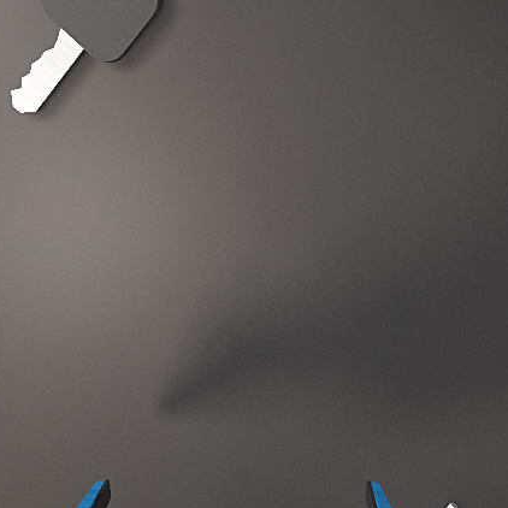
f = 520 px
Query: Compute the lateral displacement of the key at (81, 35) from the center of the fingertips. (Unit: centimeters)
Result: 4.1 cm left.
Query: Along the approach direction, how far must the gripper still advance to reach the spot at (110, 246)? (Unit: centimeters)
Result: Around 3.2 cm.
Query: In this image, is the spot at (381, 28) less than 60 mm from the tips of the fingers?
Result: Nope.
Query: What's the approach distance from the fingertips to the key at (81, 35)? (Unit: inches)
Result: Around 1.1 in.
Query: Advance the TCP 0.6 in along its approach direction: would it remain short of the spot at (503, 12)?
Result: Yep.
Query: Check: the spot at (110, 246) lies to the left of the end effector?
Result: Yep.
